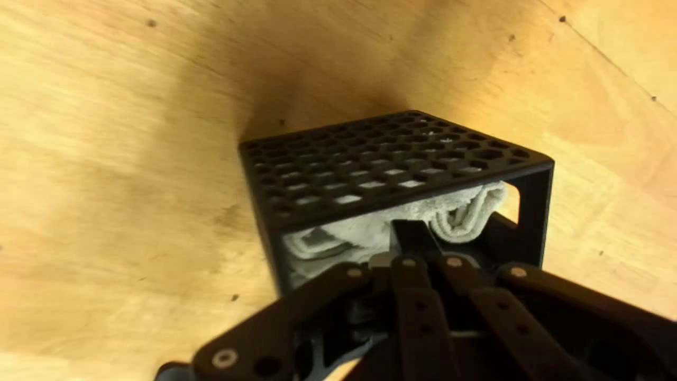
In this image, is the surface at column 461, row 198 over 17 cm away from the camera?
Yes
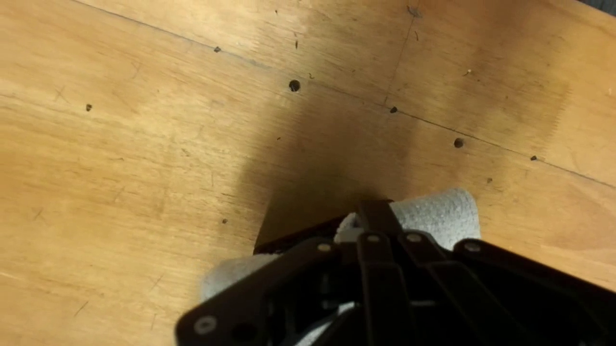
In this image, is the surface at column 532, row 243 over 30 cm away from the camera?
Yes
